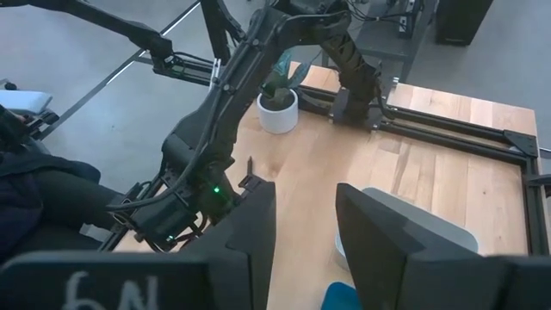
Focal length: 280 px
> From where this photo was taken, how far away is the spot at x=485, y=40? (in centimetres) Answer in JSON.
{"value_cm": 231.8}
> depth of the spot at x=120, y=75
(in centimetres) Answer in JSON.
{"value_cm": 244.5}
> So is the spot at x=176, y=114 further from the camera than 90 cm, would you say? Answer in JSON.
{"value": true}
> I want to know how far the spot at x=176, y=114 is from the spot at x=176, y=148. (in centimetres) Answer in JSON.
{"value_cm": 184.8}
